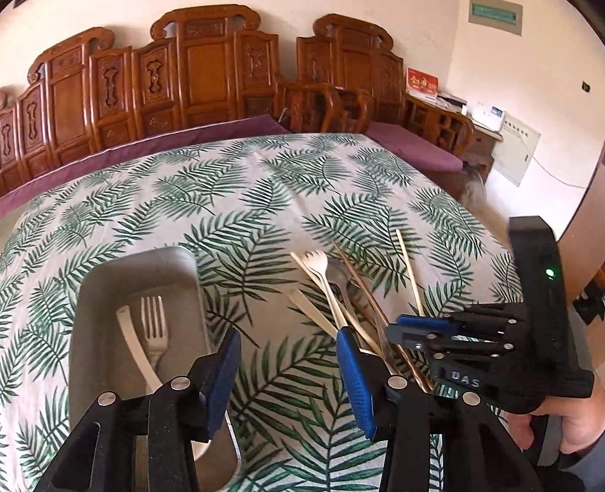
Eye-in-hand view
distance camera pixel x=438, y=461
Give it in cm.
14 cm
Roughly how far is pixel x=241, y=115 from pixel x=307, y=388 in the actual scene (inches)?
48 in
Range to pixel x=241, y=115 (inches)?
44 in
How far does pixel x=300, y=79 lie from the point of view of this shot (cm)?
114 cm
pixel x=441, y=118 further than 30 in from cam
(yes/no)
yes
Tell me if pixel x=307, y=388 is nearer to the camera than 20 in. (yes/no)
yes
